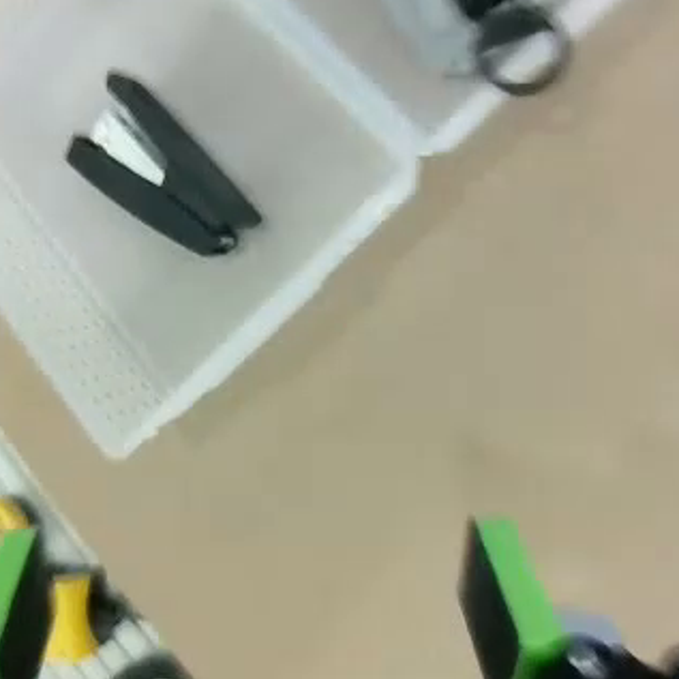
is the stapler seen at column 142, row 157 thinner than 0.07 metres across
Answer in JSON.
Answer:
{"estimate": true}
